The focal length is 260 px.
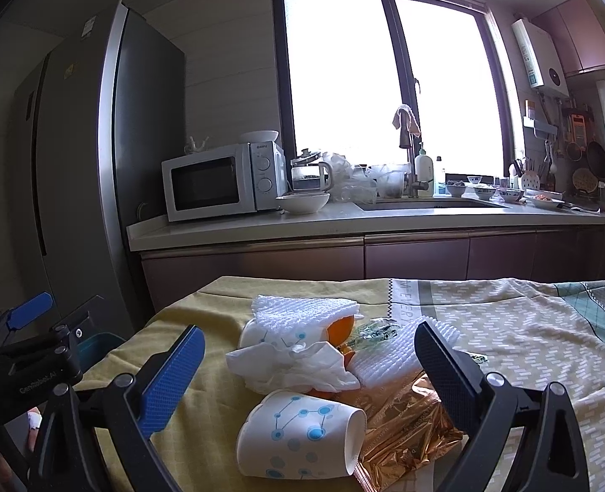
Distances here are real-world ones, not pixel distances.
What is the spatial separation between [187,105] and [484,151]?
5.591ft

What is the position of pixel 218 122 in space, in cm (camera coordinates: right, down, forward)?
(-41.9, -61.8, 113.8)

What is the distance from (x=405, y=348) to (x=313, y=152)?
1.036m

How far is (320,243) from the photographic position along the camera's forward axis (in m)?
0.689

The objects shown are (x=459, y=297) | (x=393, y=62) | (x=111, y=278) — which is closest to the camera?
(x=459, y=297)

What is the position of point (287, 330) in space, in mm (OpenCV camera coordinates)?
(-15, 82, 242)

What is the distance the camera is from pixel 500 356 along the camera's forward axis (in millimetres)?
215

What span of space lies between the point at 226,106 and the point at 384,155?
0.842m

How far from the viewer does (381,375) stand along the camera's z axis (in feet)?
0.644

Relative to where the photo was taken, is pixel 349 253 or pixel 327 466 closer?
pixel 327 466

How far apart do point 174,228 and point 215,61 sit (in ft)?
3.074

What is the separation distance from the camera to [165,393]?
0.071 metres

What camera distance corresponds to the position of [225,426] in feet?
0.603

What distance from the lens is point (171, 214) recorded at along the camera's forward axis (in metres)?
0.902

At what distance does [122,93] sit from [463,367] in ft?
3.491

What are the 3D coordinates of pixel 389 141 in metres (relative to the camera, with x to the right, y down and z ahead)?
(0.456, -0.554, 1.233)

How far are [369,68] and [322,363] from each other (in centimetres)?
145.6

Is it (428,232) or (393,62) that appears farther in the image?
(393,62)

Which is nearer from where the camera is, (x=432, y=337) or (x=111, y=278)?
(x=432, y=337)

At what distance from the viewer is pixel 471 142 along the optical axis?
1.208 metres

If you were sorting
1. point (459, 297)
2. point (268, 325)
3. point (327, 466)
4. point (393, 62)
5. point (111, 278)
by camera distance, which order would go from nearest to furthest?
point (327, 466) < point (268, 325) < point (459, 297) < point (111, 278) < point (393, 62)

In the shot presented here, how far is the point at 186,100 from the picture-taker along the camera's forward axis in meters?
1.103

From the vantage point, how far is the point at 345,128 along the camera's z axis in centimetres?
123.3
